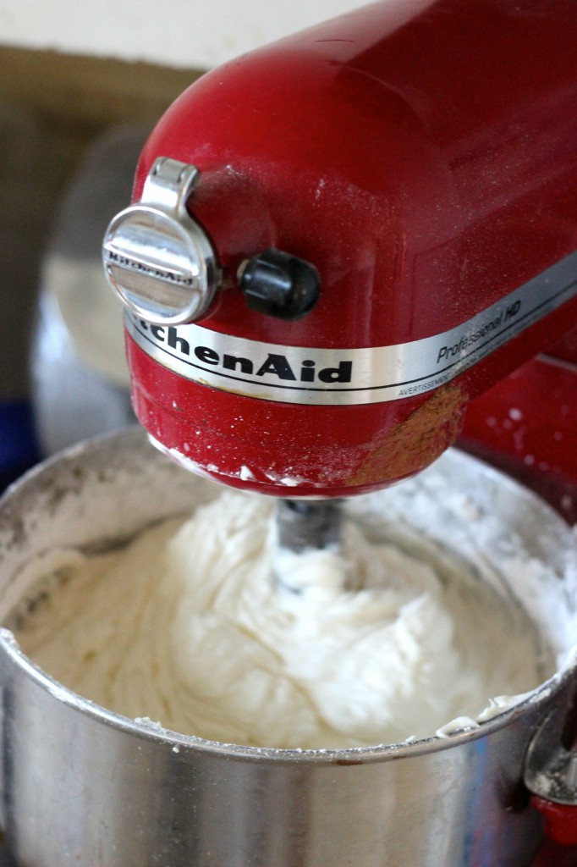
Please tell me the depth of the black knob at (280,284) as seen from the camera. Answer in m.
0.517m
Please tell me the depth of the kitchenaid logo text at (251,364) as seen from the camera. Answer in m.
0.551m
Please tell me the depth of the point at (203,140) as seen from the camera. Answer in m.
0.542m
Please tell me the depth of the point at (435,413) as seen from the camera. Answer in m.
0.595m
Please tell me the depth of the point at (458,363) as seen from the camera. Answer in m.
0.589m
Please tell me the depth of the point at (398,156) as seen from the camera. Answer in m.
0.540m
